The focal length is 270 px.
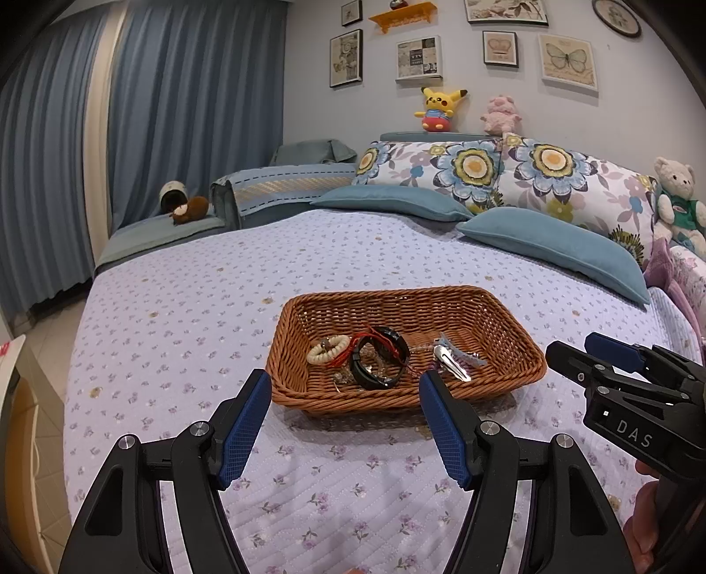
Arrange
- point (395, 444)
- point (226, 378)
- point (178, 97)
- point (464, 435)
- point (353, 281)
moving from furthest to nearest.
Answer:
point (178, 97)
point (353, 281)
point (226, 378)
point (395, 444)
point (464, 435)

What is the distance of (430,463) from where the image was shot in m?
0.208

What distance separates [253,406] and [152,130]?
2.330 meters

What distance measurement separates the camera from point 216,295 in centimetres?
49.3

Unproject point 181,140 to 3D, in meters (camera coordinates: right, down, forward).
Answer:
(-1.297, -1.263, 1.550)

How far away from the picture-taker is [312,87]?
165.7 cm

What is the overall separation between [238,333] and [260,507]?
26.9 cm

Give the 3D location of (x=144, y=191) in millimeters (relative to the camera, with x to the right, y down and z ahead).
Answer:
(-1548, -844, 1527)

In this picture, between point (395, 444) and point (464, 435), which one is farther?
point (395, 444)

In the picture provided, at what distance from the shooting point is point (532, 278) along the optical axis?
54.5cm

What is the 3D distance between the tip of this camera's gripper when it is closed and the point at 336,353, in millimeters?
168

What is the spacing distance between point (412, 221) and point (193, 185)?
1860 millimetres

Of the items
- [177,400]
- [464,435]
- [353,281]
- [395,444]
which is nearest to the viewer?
[464,435]

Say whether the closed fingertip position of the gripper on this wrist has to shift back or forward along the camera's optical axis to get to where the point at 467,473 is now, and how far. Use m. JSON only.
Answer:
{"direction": "back", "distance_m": 0.068}

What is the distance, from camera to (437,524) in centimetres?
15.2

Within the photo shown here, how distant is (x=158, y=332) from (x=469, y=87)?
5.144ft

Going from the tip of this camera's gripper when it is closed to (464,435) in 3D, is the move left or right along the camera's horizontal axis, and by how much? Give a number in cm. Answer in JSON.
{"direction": "right", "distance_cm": 3.7}

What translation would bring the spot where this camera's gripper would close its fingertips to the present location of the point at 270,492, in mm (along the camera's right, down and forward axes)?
(-63, 121, 47)

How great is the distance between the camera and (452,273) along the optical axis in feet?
1.961

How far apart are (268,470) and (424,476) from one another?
0.135 metres

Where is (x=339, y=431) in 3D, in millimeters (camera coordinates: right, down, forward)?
(-8, 125, 245)

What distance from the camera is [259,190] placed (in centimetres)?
103.4

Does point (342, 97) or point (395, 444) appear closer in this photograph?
point (395, 444)

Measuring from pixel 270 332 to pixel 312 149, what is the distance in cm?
175.5

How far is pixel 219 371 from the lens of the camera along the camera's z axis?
1.008ft

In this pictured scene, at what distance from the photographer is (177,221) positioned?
119.2 cm

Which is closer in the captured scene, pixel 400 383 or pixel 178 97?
pixel 400 383
